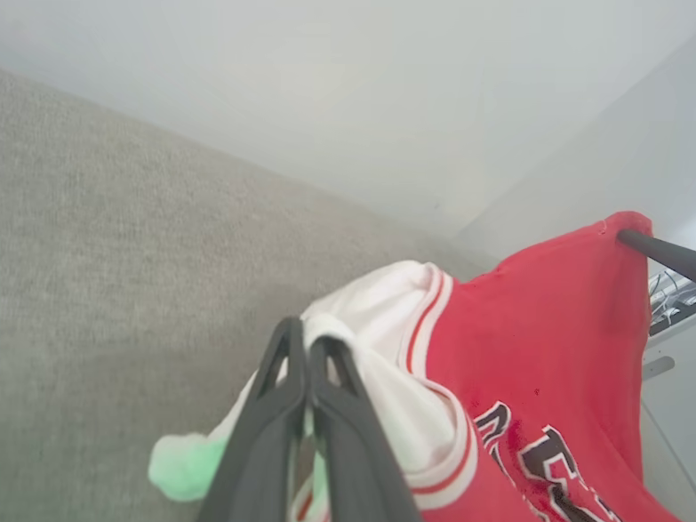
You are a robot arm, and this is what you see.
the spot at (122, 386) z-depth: 168 millimeters
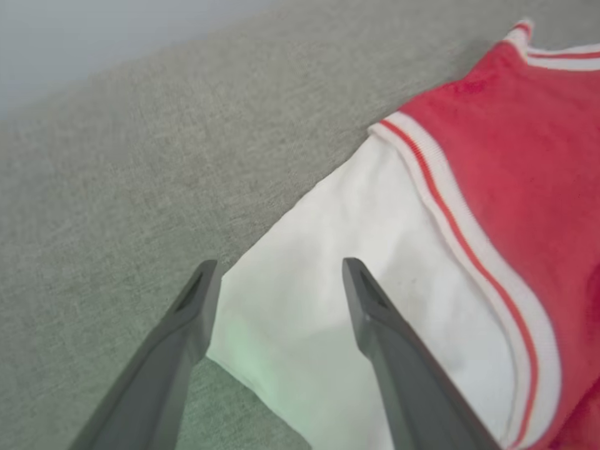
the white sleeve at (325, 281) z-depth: 138 millimeters
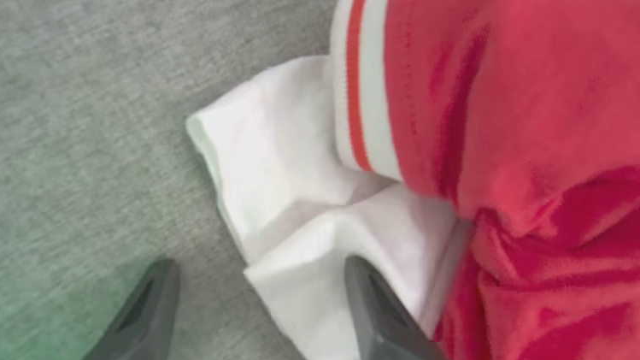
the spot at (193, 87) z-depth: 108 millimeters
